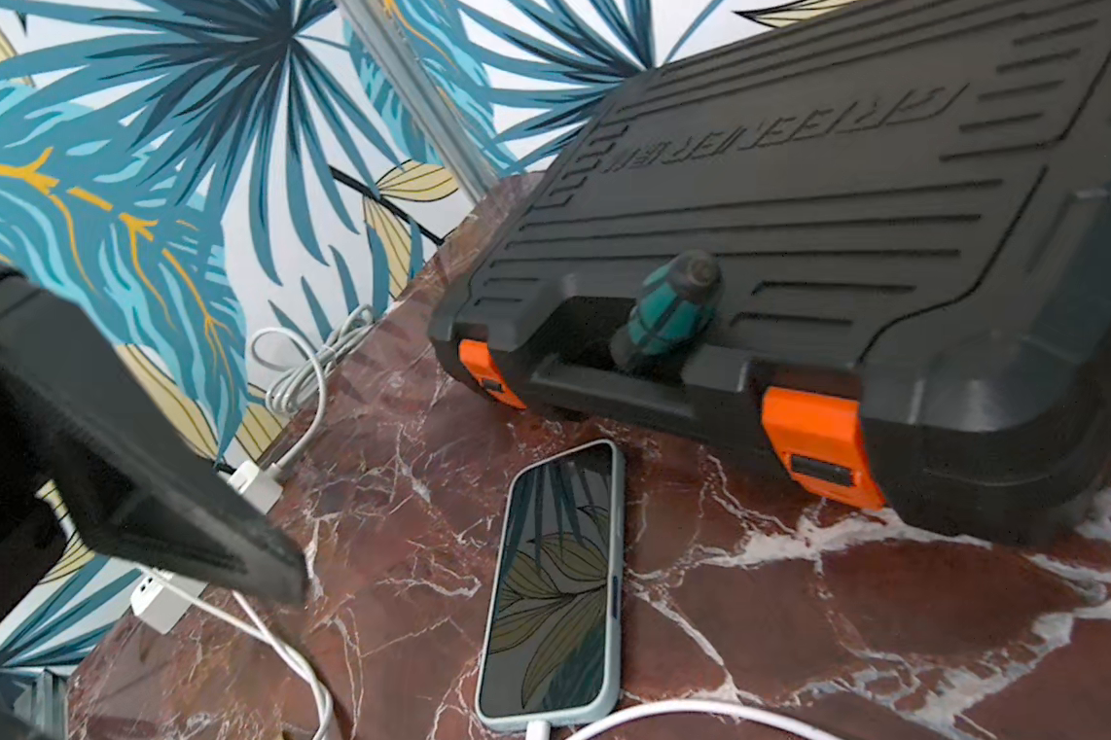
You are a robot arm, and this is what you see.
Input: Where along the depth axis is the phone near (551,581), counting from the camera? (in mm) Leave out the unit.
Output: 344
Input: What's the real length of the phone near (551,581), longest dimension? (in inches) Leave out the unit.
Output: 5.8
